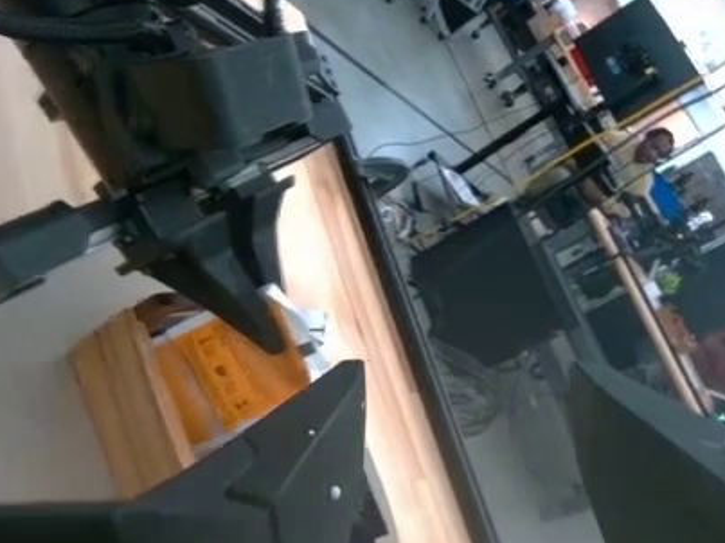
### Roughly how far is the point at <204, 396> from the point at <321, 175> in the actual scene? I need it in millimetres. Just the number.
365

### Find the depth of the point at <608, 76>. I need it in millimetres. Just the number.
2729

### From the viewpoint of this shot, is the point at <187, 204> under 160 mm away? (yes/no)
No.

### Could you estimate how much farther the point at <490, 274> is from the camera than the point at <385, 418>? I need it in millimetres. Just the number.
1901

